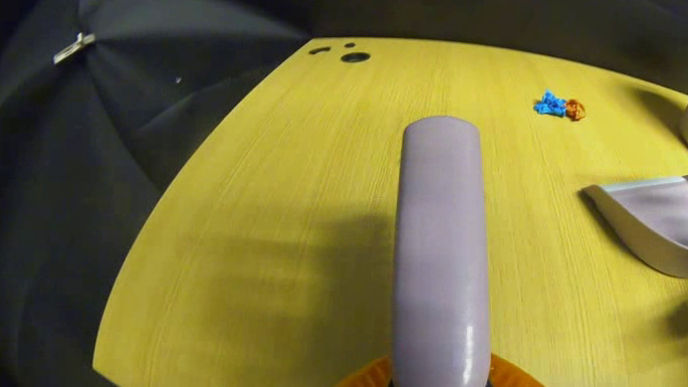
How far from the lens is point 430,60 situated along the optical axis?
518 mm

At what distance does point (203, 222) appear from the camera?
0.304m

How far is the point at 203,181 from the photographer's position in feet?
1.152

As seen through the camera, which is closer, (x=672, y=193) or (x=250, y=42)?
(x=672, y=193)

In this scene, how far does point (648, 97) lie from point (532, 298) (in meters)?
0.605

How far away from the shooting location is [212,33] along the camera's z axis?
1.907 feet

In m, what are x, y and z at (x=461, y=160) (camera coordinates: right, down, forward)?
(0.047, -0.016, 0.123)

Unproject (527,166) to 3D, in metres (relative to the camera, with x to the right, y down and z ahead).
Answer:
(0.198, -0.037, 0.308)

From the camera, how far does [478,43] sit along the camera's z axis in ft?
1.827

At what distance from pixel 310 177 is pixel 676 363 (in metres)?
0.404

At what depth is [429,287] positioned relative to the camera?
102 mm

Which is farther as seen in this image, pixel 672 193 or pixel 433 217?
pixel 672 193

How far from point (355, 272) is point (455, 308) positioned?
0.152 m

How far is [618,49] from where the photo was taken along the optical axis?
41.7cm

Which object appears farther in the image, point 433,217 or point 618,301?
point 618,301

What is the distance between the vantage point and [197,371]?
0.642ft

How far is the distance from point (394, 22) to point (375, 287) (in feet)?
1.937

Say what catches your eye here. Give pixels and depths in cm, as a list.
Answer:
- yellow desktop (265, 245): 27.4 cm
- dustpan (677, 220): 20.6 cm
- pale lilac broom (441, 245): 10.7 cm
